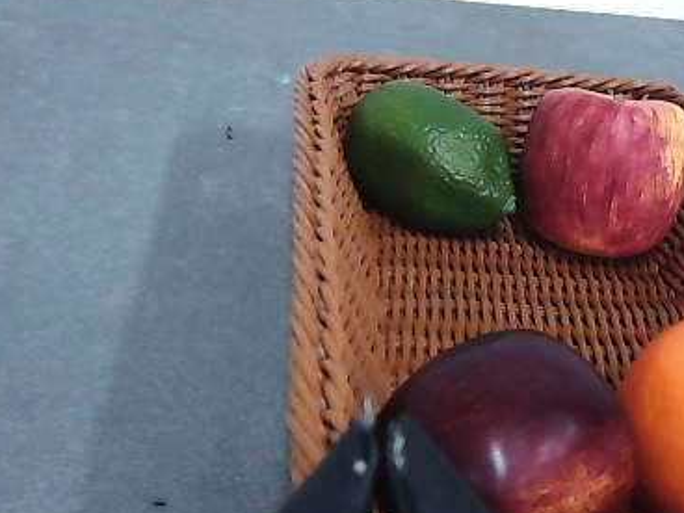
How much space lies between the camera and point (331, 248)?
26.0 centimetres

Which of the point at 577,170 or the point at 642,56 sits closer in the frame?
the point at 577,170

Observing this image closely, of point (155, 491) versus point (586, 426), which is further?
point (155, 491)

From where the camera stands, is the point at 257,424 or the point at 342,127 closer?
the point at 257,424

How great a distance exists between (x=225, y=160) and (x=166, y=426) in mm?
188

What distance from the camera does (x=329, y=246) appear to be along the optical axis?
26.0 cm

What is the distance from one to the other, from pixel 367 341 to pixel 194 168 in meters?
0.182

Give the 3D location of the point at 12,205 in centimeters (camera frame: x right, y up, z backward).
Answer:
(-14.5, 2.3, -38.3)

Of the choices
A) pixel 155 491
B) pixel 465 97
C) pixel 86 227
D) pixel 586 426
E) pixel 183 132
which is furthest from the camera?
pixel 183 132

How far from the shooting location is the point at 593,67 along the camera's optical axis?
2.008ft

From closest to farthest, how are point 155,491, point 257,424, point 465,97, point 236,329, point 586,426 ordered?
point 586,426 → point 155,491 → point 257,424 → point 236,329 → point 465,97

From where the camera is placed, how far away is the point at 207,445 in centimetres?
27.7

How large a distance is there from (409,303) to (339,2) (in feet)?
1.354

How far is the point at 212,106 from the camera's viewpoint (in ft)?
1.606

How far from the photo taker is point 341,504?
0.321 feet

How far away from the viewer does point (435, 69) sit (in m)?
0.402

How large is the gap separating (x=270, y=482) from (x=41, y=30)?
1.318 ft

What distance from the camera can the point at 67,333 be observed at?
1.038 feet

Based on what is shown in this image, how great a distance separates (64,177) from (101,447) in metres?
0.175

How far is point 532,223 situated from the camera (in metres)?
0.361

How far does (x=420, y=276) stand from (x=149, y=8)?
0.373 meters

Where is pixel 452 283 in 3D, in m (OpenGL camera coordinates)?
(0.046, -0.011, -0.346)

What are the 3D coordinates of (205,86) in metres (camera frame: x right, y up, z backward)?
(-0.082, 0.102, -0.512)
